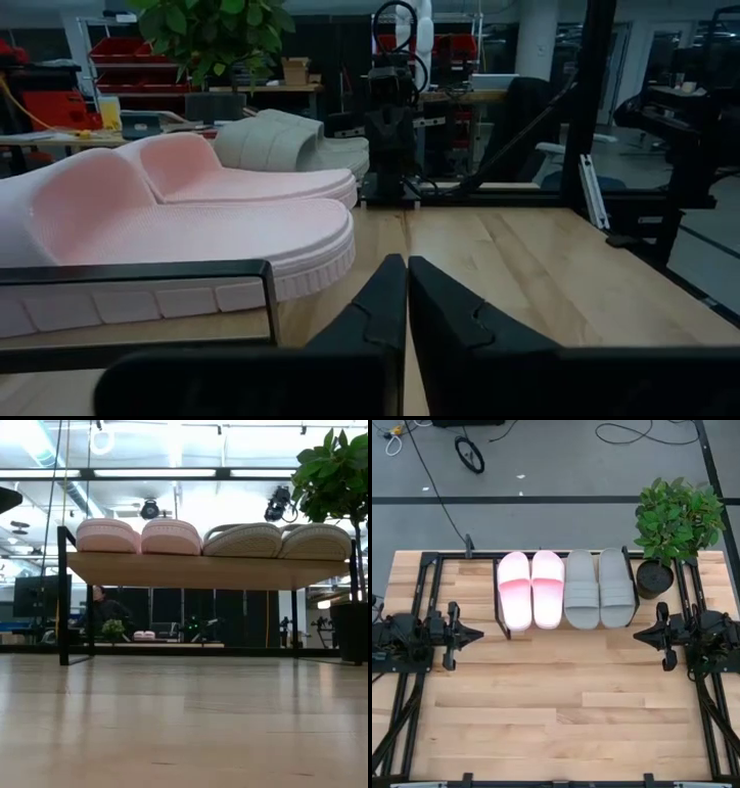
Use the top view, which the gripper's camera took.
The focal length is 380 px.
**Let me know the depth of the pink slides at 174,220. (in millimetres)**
216

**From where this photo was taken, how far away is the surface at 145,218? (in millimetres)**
219

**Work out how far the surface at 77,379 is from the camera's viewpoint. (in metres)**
0.325

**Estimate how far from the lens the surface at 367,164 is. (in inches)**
15.1

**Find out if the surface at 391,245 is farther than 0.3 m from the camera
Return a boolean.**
True

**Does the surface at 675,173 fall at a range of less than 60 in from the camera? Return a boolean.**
True

